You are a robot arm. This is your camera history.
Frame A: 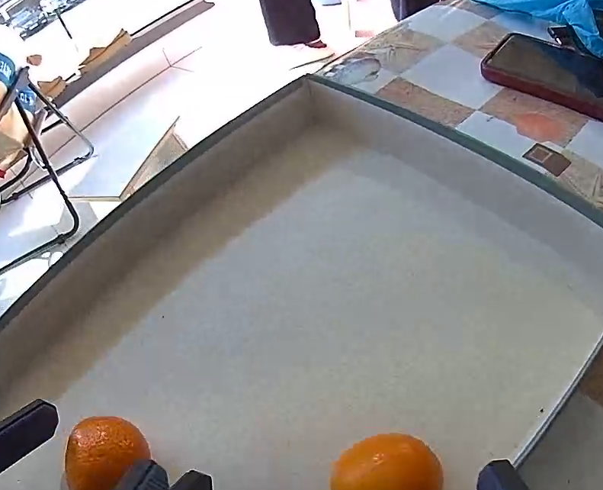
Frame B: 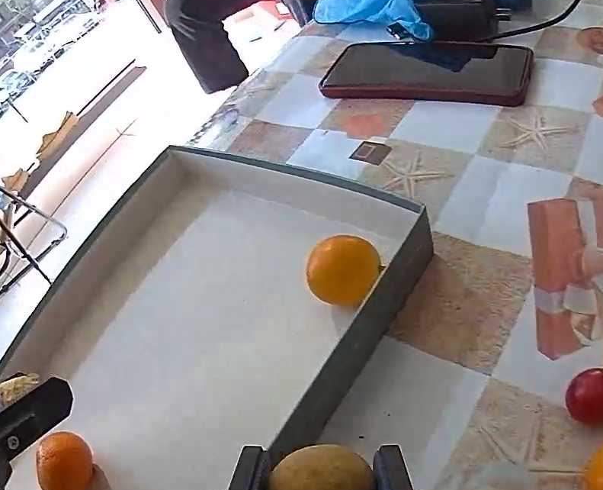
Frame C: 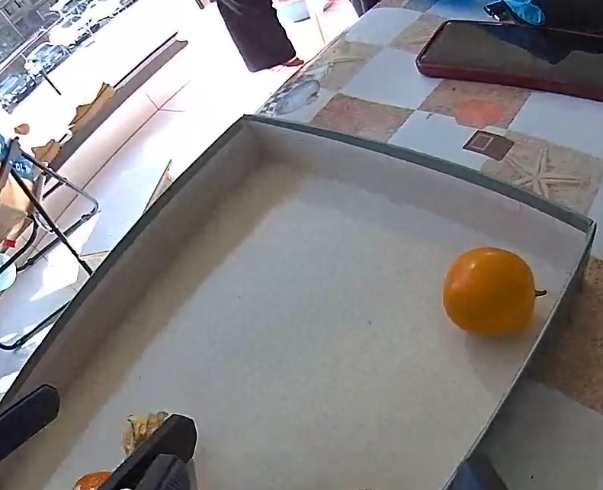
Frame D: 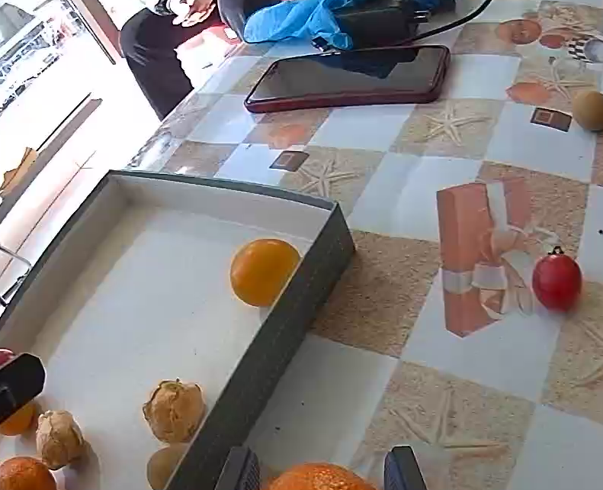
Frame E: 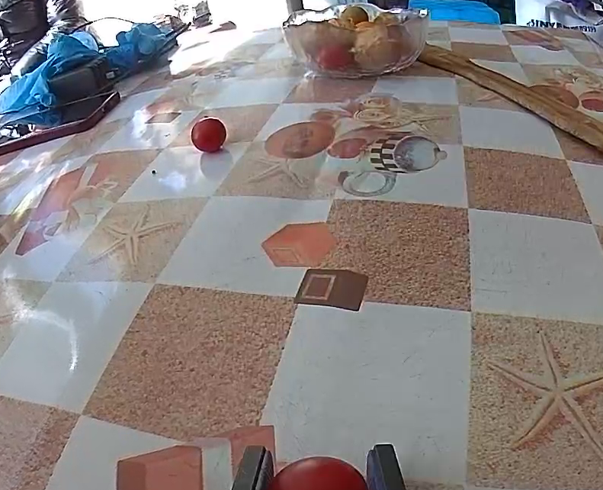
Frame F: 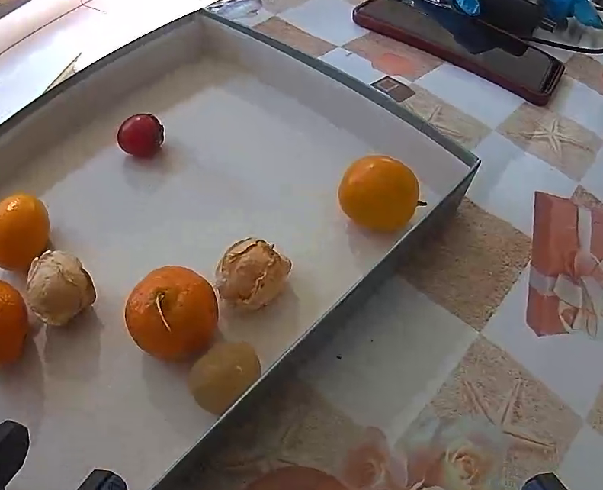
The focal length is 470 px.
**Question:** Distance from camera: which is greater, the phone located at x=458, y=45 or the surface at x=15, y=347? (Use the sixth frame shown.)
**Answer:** The phone located at x=458, y=45 is further.

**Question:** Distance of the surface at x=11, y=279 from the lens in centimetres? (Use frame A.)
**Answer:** 117.2 cm, roughly.

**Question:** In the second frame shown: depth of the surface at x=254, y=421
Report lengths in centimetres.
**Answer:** 21.0 cm or so.

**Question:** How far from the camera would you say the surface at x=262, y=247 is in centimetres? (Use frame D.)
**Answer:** I'd estimate 22.5 cm.

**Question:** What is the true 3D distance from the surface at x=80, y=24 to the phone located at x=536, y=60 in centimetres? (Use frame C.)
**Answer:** Roughly 221.1 cm.

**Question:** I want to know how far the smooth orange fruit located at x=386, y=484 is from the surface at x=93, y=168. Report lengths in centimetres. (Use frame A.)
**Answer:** Around 107.1 cm.

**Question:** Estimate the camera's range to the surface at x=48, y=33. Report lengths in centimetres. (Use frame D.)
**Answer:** 197.3 cm.

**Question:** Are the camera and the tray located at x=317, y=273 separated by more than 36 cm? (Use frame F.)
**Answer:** No

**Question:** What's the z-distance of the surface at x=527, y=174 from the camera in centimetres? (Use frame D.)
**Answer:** About 23.8 cm.

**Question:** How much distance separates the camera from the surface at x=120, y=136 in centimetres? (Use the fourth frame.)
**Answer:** 181.7 cm or so.

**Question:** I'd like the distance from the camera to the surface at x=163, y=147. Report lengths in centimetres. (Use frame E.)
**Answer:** The depth is 30.8 cm.

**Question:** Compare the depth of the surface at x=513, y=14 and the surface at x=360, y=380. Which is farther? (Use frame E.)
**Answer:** The surface at x=513, y=14 is the more distant one.

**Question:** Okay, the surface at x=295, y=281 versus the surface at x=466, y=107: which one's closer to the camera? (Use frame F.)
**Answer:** The surface at x=295, y=281 is in front.

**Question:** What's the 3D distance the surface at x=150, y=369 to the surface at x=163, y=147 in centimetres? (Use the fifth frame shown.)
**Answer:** 19.2 cm or so.

